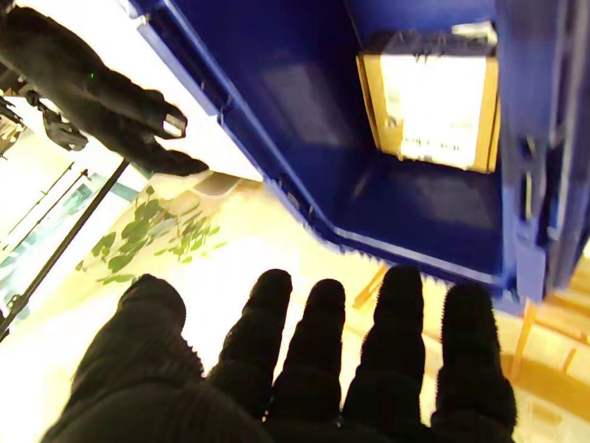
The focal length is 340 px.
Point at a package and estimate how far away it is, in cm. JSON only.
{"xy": [428, 74], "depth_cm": 24.6}
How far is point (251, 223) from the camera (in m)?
0.745
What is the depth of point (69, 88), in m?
0.240
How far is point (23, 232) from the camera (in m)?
3.362
